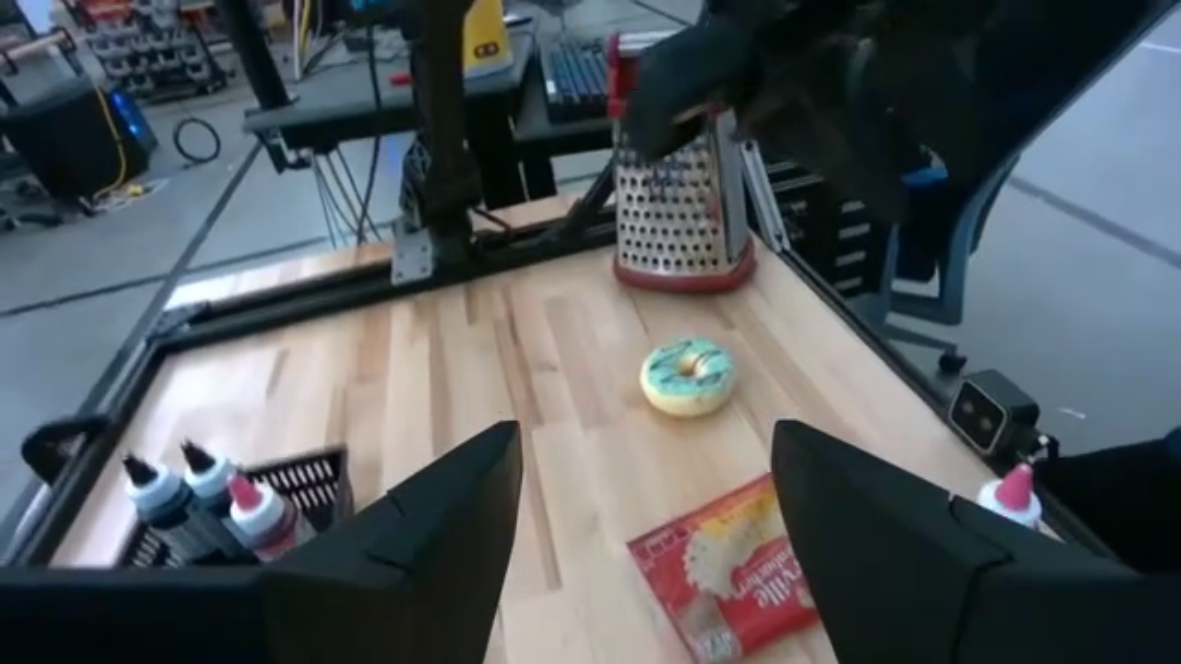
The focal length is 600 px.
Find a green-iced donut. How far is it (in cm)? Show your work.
Position in the image: (687, 377)
Opposite edges: (641, 378), (733, 378)
Size in the image = 733 - 641 = 92 px
Physical size ≈ 7.9 cm
Depth = focal length · physical size / size in the image = 600 · 7.9 / 92 = 51.5 cm
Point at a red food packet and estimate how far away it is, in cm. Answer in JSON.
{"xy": [715, 559], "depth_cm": 38.7}
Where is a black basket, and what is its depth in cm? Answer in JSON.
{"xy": [305, 478], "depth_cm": 47.0}
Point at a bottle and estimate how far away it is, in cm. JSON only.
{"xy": [277, 528], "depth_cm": 37.9}
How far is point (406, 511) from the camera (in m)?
0.069
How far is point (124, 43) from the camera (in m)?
4.814
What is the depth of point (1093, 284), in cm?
193.5
